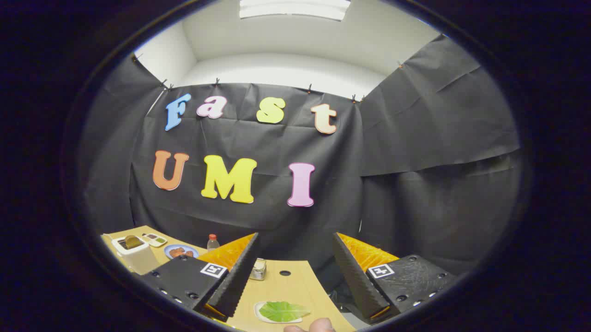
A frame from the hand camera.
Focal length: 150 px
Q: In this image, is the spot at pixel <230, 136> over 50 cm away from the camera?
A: Yes
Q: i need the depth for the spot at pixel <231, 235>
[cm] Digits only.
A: 79.4
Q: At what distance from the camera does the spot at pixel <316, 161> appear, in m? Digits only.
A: 0.955
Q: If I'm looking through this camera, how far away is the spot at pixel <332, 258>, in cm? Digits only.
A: 83.4
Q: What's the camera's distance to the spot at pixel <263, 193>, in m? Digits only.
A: 0.899
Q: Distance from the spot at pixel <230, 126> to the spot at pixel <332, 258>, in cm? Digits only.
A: 128.8
